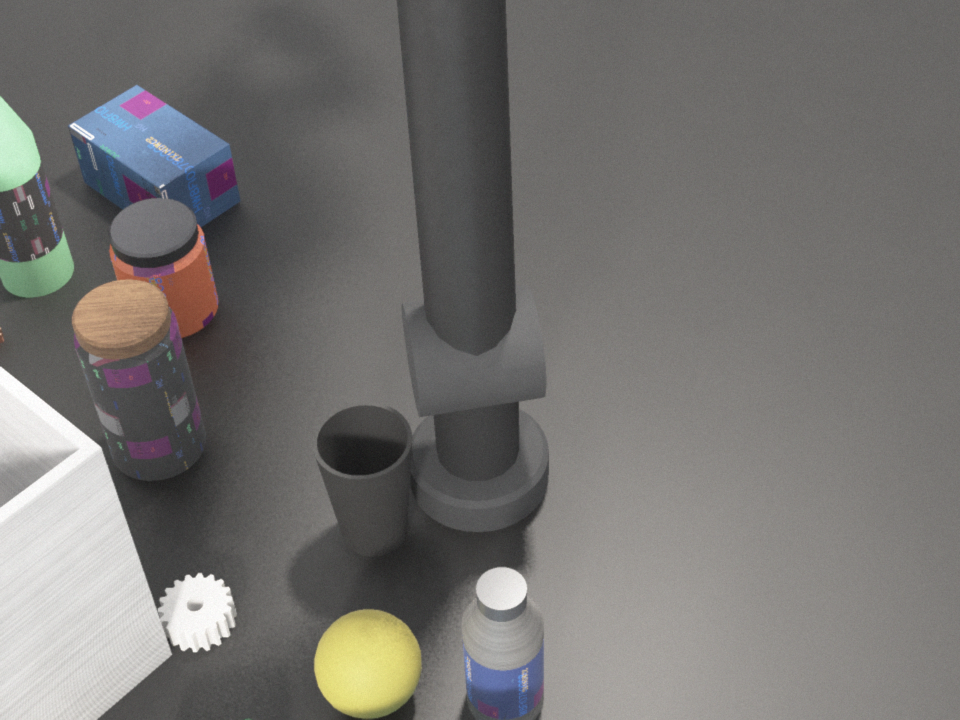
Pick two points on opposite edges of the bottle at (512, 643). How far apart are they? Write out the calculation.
Actual span ≈ 4.8 cm
Opposite edges: (463, 643), (543, 643)
Span in the image = 543 - 463 = 80 px
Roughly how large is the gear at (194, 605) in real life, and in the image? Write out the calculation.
Actual span ≈ 5.3 cm
Opposite edges: (185, 577), (209, 649)
Span in the image = √((209 - 185)² + (649 - 577)²) = 76 px
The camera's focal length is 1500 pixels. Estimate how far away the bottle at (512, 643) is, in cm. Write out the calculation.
Distance from the camera = focal length · actual span / span in the image = 1500 · 4.8 / 80 = 90.0 cm
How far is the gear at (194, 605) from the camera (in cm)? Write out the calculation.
Distance from the camera = focal length · actual span / span in the image = 1500 · 5.3 / 76 = 104.6 cm
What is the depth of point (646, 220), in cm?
128.6
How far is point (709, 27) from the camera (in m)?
1.47
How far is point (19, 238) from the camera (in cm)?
119.8
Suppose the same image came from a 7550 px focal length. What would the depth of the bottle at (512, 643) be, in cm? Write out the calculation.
Distance from the camera = focal length · actual span / span in the image = 7550 · 4.8 / 80 = 453.0 cm
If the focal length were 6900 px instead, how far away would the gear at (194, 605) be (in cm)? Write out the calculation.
Distance from the camera = focal length · actual span / span in the image = 6900 · 5.3 / 76 = 481.2 cm
